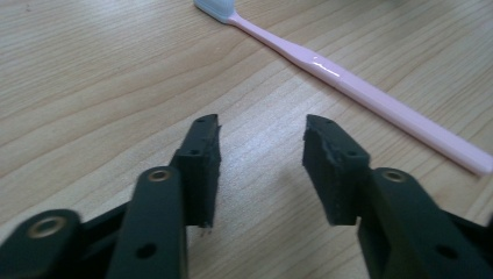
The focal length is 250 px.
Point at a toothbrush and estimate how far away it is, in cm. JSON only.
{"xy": [399, 114], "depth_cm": 13.7}
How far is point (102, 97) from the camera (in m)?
0.126
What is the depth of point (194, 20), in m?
0.154
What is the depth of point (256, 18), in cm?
16.1
